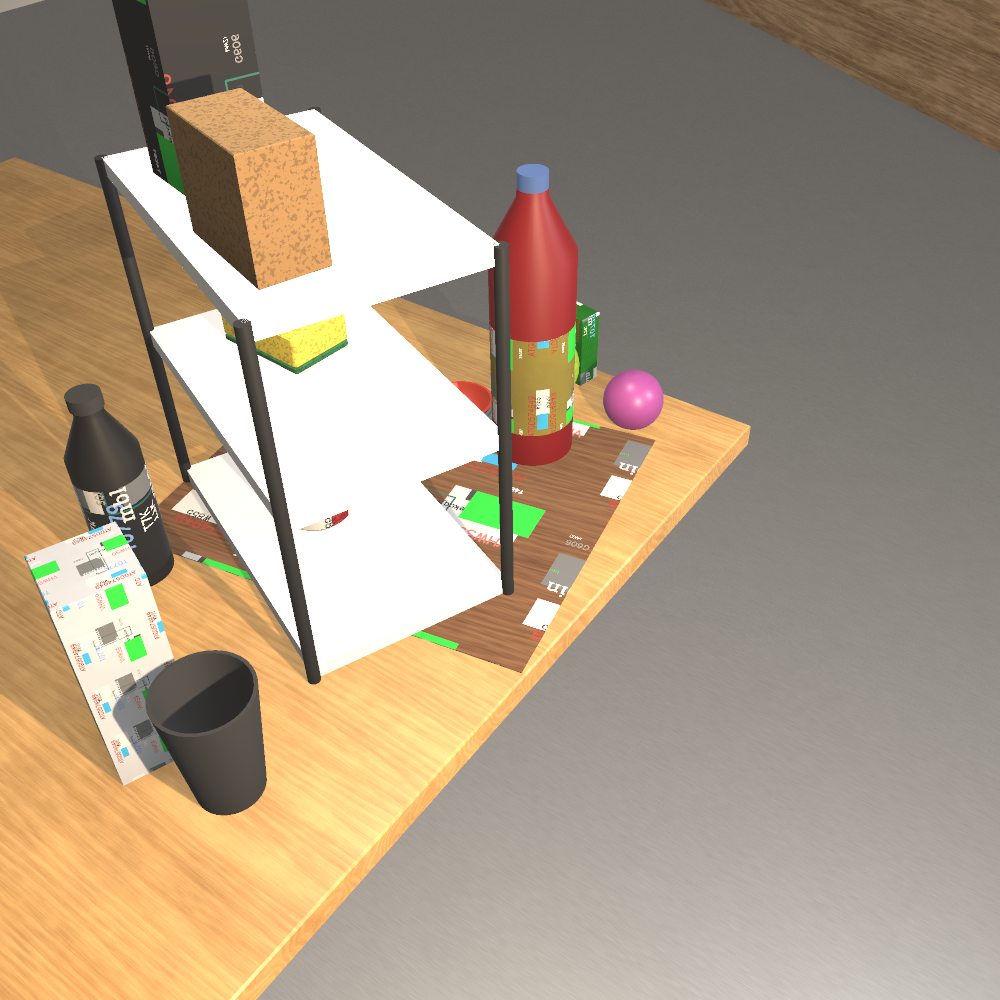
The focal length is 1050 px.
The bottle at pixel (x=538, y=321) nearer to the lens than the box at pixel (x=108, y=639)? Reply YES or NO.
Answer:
NO
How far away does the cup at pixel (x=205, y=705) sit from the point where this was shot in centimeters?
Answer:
81.1 cm
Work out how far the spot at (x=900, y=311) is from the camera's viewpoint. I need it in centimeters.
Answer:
275.0 cm
